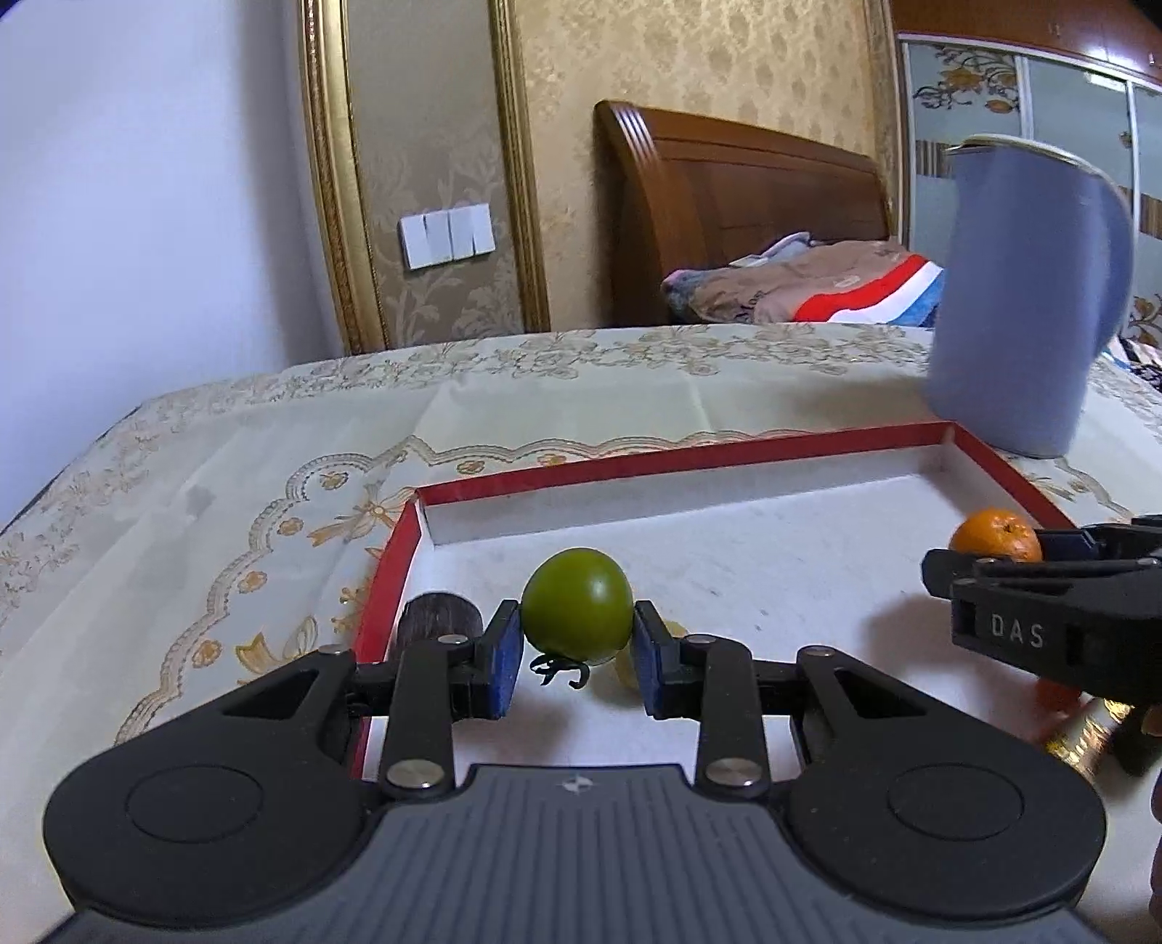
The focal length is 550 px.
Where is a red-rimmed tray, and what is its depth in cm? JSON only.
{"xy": [727, 453], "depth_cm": 26.9}
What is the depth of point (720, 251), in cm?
121.6
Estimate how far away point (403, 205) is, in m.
0.769
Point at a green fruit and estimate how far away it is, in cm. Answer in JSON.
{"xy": [577, 606], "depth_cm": 13.7}
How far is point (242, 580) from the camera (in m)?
0.257
